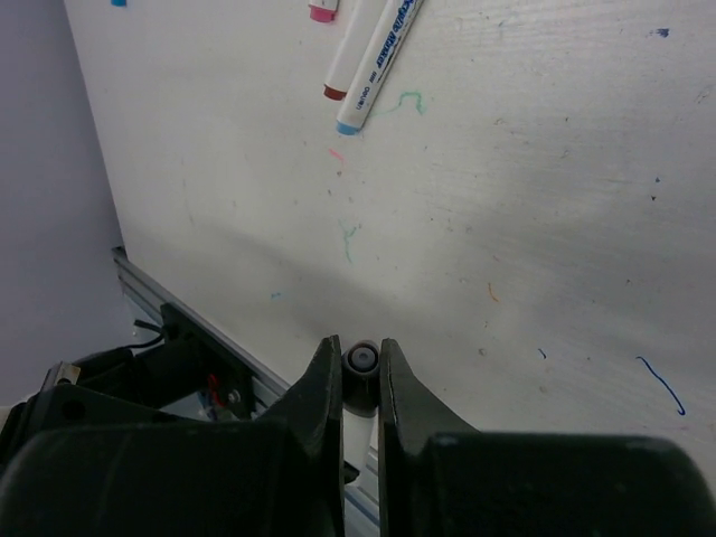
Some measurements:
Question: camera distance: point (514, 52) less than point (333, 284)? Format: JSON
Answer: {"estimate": true}

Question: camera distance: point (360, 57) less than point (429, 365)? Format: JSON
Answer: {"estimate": true}

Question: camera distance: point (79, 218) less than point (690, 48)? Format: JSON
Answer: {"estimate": false}

